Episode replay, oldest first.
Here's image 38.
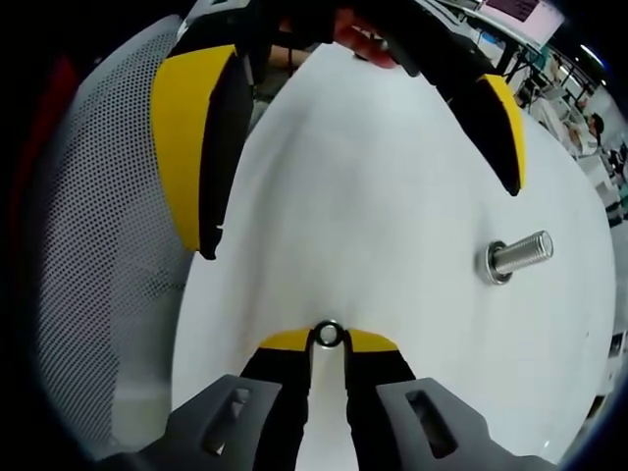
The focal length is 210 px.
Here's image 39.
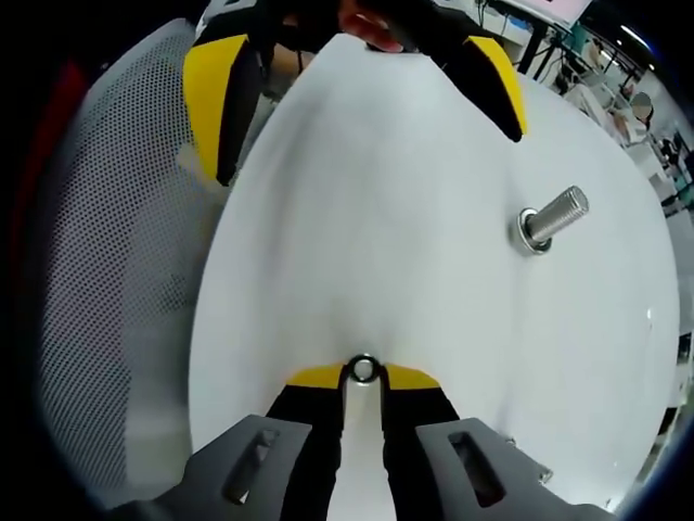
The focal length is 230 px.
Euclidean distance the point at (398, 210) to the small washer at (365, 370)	10 centimetres.
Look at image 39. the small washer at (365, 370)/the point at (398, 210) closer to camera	The small washer at (365, 370).
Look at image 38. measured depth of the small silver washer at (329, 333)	12 centimetres.
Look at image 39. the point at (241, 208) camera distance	15 centimetres.
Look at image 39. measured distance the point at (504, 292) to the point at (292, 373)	15 centimetres.
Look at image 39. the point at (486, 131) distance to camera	18 centimetres.
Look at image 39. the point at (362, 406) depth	12 centimetres.
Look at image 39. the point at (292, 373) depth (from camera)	12 centimetres.
